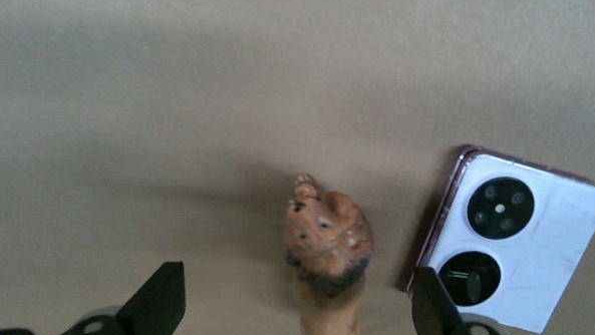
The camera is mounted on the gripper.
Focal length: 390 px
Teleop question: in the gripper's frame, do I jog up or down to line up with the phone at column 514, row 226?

up

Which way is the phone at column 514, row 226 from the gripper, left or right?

right

